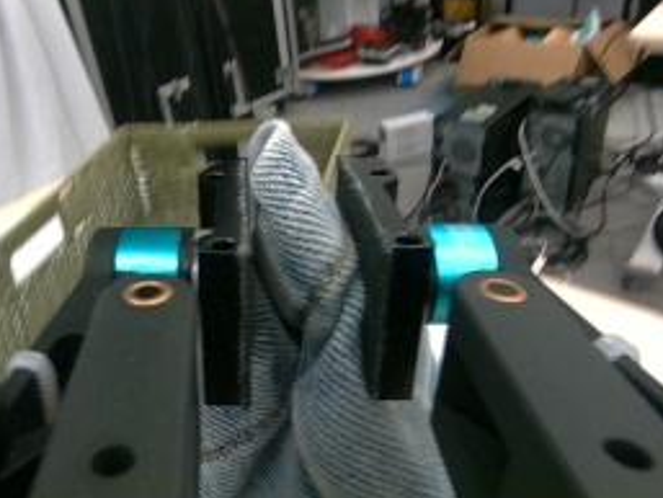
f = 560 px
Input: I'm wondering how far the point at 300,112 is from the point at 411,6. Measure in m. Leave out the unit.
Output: 0.91
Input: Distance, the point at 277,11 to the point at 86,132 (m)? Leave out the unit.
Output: 1.15
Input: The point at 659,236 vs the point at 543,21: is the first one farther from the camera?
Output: no
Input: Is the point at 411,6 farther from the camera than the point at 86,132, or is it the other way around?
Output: point at 411,6
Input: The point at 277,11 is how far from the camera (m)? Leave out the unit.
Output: 2.71
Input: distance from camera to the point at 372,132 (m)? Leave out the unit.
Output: 2.55
